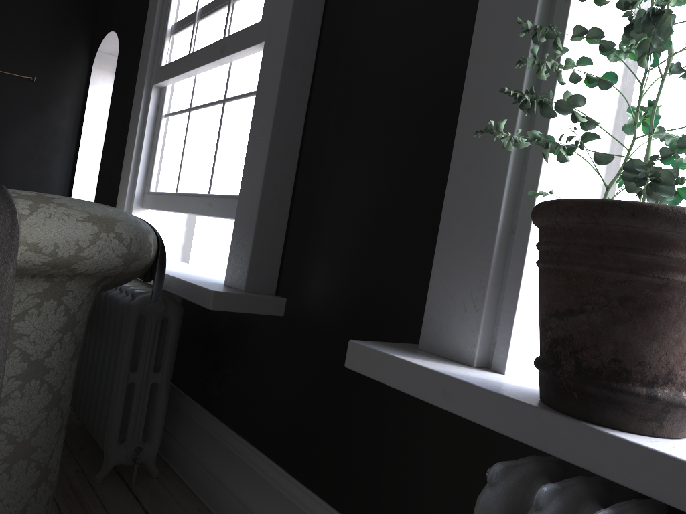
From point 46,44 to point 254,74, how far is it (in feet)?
11.5

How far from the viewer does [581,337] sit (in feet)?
3.05

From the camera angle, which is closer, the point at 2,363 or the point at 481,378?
the point at 481,378

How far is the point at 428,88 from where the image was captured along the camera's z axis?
68.3 inches

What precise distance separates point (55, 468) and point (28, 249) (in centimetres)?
88

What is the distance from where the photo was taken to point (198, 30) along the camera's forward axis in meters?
3.06

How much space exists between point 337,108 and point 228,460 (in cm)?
143

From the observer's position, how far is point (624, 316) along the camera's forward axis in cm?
89

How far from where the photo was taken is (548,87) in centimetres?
127

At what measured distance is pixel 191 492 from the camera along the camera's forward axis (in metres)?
2.54

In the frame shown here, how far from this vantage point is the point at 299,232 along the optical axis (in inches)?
86.5

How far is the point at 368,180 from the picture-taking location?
1.91m

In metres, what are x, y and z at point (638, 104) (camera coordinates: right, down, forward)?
(0.50, -0.28, 1.01)

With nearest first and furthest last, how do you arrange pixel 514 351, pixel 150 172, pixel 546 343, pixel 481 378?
1. pixel 546 343
2. pixel 481 378
3. pixel 514 351
4. pixel 150 172

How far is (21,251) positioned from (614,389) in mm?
1287

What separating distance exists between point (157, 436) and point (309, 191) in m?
1.29

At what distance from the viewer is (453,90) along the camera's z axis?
165 cm

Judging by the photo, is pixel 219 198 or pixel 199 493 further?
pixel 219 198

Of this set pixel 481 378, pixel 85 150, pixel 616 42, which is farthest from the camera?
pixel 85 150

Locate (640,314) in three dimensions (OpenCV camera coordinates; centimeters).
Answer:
(44, 7, 88)

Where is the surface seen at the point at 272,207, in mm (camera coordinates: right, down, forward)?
(-264, -228, 2219)

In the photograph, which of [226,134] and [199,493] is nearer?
[199,493]

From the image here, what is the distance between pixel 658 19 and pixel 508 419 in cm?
66
